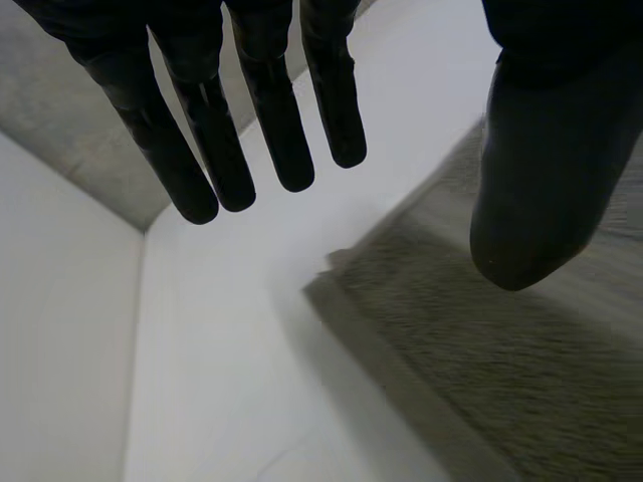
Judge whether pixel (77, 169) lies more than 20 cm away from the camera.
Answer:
Yes
